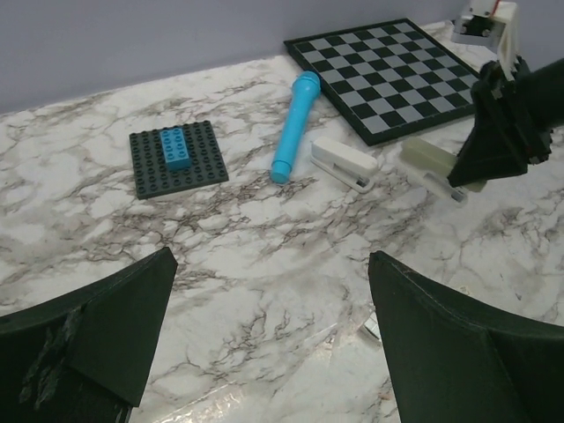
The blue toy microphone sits 57.7cm from the camera.
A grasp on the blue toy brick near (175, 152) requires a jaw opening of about 3.2cm.
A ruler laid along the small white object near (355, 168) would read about 10.0cm.
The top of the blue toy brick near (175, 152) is 3.3cm above the tabletop.
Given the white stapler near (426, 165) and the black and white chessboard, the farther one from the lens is the black and white chessboard.
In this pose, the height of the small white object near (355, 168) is 5.1cm.
